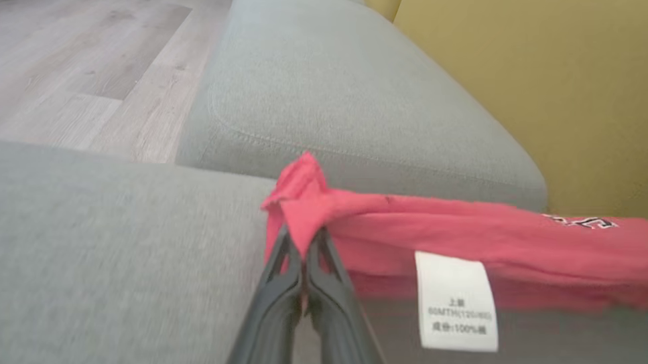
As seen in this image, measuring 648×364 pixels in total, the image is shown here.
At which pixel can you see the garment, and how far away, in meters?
(476, 234), 0.129 meters

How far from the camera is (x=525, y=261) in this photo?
12.9 cm

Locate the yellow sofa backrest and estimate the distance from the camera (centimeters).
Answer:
(576, 63), 57.7 centimeters

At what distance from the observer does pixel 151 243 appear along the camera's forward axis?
0.180 meters

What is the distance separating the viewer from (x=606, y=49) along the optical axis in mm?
535

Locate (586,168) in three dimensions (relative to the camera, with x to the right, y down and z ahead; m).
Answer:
(0.410, -0.021, 0.528)

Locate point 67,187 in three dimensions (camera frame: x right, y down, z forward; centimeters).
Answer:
(-16.6, 0.3, 19.9)

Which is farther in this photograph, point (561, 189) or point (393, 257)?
point (561, 189)

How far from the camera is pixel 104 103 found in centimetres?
92.2

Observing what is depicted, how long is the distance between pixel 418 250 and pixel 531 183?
1.564ft

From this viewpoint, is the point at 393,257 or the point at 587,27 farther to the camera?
the point at 587,27

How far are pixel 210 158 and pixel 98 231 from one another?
0.715ft

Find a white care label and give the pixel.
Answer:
[457, 300]

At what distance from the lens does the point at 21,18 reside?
118.9cm

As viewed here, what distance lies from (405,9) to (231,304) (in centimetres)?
133.0

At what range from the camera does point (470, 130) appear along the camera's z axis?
0.522 meters

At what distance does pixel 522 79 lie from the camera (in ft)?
2.222

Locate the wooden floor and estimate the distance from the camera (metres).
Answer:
(7, 63), 0.924 metres

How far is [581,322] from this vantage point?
222 mm

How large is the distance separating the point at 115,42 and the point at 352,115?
1.272 m

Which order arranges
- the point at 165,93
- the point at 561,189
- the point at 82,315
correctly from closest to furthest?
the point at 82,315 → the point at 561,189 → the point at 165,93
